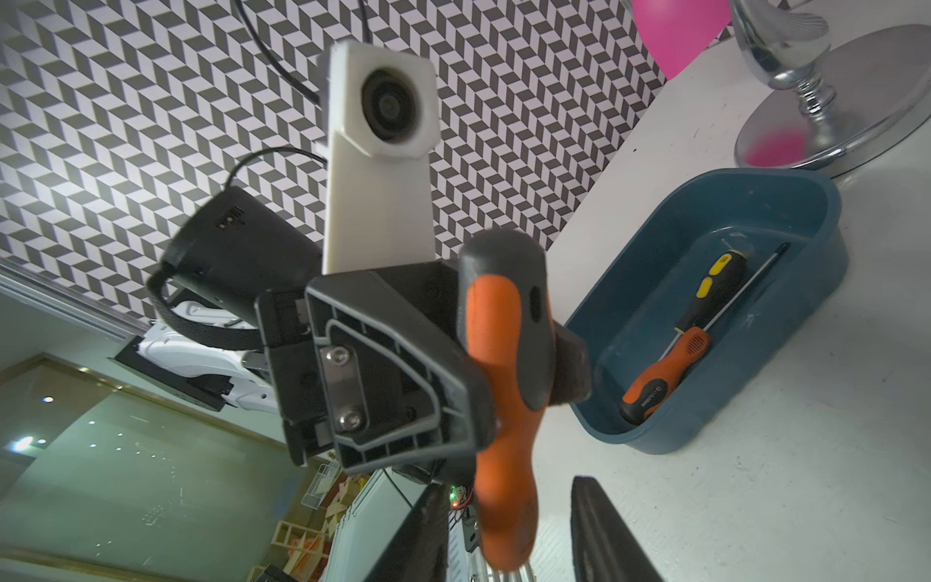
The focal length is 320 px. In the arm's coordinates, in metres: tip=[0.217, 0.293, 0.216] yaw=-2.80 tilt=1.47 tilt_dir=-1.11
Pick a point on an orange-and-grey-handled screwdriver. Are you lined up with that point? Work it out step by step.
Orange-and-grey-handled screwdriver: at (654, 384)
Going straight down, the gripper lands at: (505, 491)
Offset right in the picture ≈ 0.000 m
Offset up in the picture ≈ 0.146 m
Picture right, in the arm's axes = (cos(yaw), sin(yaw)) = (cos(-2.80), sin(-2.80)) = (-0.942, -0.335)
Picture up, in the arm's axes = (-sin(yaw), cos(yaw)) = (0.335, -0.942)
Move = offset right * picture right + offset up * picture up = 0.000 * (-0.942, -0.335) + 0.146 * (0.335, -0.942) = (0.049, -0.138) m
New position = tip + move = (0.217, 0.293) + (0.049, -0.138) = (0.266, 0.155) m
Length of the move = sqrt(0.049^2 + (-0.138)^2) = 0.146 m
Lined up (within 0.02 m)? 0.146 >= 0.02, so no
